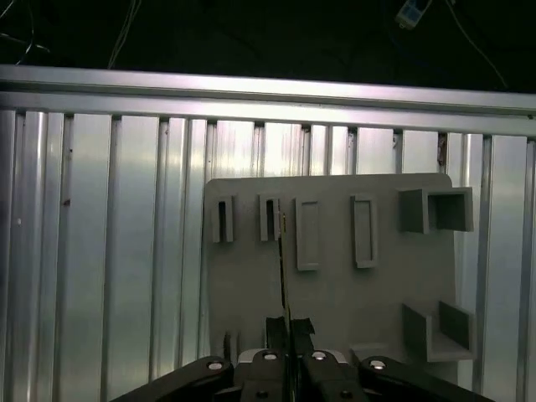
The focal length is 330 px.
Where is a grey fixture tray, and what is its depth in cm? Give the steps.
Location: (371, 280)
Opposite edges: (208, 272), (453, 268)
Span in pixels = √((453 − 208)² + (272 − 268)²) = 245 px
Real span ≈ 20.5 cm
Distance = focal length × real span ÷ span in pixels = 330 × 20.5 ÷ 245 = 27.6 cm
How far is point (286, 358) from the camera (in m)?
0.115
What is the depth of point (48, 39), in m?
1.097
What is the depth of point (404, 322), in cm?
27.1
